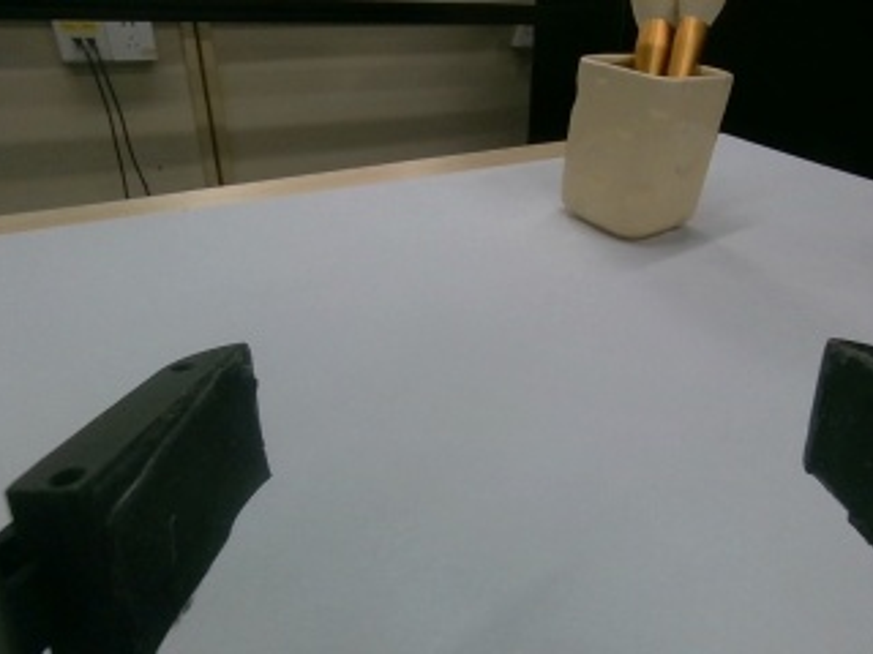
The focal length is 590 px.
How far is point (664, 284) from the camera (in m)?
0.360
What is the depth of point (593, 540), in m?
0.199
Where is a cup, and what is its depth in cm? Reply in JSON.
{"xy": [645, 143], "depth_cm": 37.0}
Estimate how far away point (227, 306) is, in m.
0.305
